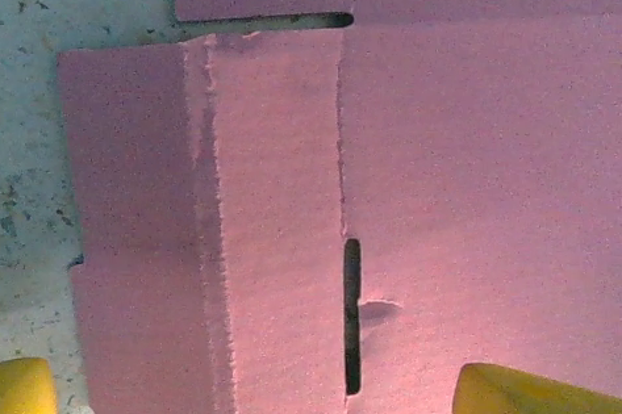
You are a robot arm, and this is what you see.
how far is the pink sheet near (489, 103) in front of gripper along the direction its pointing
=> The pink sheet near (489, 103): 0.052 m.
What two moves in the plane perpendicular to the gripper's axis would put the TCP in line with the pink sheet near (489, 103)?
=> Go 0.056 m right and 0.038 m up.
